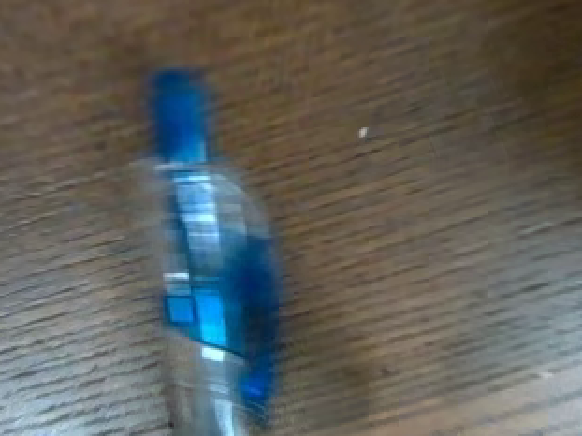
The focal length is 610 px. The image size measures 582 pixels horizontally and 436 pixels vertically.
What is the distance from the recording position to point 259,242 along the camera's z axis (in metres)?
0.088

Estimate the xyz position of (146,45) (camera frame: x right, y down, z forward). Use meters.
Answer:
(-0.018, -0.021, 0.078)

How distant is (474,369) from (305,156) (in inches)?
1.83

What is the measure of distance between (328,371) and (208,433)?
23 millimetres

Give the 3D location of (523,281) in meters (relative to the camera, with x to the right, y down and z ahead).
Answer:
(0.036, 0.010, 0.093)

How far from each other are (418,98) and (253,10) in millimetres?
24

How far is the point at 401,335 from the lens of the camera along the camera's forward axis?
9.5 cm

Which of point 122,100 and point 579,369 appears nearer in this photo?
point 122,100

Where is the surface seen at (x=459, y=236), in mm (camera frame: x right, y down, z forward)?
(25, 3, 90)

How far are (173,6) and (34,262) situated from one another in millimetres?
41

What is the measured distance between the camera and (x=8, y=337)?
0.300ft

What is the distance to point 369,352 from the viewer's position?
3.79 inches

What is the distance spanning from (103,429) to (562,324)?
0.252ft

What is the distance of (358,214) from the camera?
3.45 inches

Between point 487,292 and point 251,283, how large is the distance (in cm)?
3.7

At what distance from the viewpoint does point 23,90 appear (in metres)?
0.079

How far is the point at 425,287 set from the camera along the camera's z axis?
93 millimetres

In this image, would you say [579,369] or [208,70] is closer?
[208,70]

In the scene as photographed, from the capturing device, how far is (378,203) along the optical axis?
0.087 metres

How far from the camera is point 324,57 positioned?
80 millimetres
